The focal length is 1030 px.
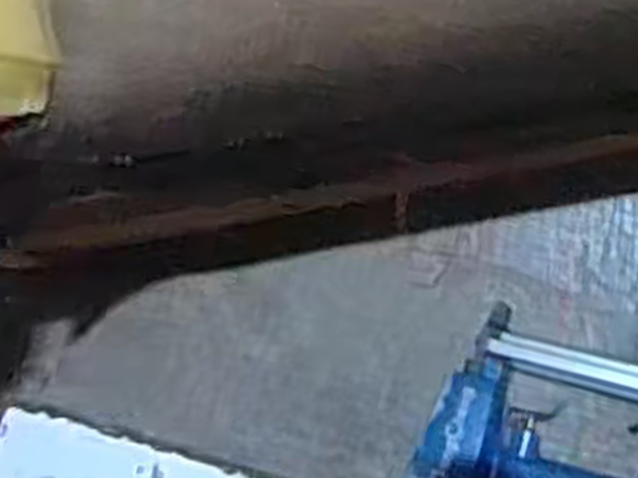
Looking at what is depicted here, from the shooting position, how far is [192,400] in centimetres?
75.8

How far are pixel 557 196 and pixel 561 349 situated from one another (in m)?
0.105

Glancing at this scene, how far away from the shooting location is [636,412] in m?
0.676

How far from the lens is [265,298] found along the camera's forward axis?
753 millimetres

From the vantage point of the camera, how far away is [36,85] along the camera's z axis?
418 millimetres

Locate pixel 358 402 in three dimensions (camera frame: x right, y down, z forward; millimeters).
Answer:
(31, 110, 731)

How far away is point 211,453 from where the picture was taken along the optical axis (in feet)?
2.453

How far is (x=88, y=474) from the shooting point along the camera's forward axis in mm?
757

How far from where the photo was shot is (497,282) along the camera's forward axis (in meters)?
0.708

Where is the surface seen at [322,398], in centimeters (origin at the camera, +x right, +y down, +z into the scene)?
(0.7, 10.7, 73.8)

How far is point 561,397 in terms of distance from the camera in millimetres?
681

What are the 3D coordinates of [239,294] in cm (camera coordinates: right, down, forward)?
(-4.9, 3.7, 75.8)

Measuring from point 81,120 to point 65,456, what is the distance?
39.9cm

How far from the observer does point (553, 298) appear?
27.42 inches
